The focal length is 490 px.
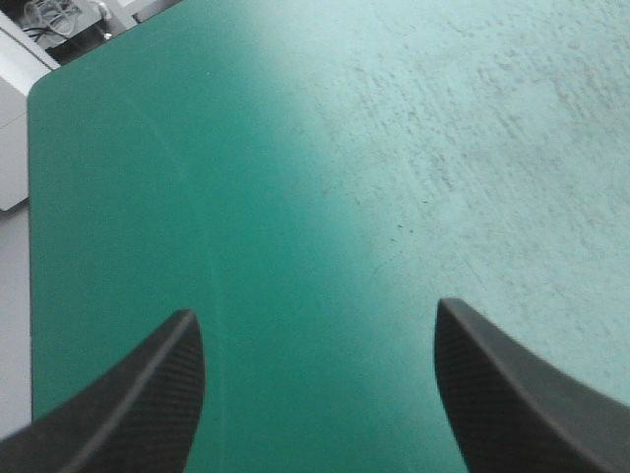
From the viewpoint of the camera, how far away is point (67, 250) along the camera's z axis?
521 mm

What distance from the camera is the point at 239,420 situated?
0.380 m

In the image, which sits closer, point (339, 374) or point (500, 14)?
point (339, 374)

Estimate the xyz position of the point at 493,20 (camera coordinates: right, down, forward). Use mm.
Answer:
(173, -182, 466)

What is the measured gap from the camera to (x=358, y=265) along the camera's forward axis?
1.321 feet

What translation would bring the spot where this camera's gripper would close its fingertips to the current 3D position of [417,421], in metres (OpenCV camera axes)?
(0.072, 0.113, 0.219)

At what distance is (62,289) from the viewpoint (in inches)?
19.70

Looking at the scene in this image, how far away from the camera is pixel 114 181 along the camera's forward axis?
54.2 centimetres

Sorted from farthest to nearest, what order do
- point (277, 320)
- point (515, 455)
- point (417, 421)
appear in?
1. point (277, 320)
2. point (417, 421)
3. point (515, 455)

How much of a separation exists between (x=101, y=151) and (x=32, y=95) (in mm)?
186

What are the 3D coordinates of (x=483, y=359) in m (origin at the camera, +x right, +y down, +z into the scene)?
(0.031, 0.027, 0.089)

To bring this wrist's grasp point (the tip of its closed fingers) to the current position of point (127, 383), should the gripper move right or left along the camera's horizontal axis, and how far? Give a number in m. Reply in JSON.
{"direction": "left", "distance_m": 0.033}

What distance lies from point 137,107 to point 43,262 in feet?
0.666

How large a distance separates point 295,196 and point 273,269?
0.072m

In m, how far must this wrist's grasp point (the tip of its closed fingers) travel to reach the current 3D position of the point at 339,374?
0.267

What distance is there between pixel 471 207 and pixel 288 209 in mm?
160

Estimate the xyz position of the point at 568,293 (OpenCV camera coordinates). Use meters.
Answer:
(0.179, 0.056, 0.342)

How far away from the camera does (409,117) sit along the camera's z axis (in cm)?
45.0

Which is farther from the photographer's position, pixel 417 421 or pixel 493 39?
pixel 493 39

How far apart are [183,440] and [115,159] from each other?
50.6 centimetres

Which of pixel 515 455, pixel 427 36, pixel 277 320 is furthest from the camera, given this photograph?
pixel 427 36

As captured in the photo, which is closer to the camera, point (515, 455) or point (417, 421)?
point (515, 455)

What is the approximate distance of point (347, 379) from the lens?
0.366 metres

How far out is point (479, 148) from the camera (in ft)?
1.352

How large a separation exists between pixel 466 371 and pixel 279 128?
420 millimetres

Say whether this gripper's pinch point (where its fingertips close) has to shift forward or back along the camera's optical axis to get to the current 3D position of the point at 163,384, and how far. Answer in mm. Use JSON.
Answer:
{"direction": "back", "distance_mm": 27}

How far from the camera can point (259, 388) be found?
38.5 centimetres
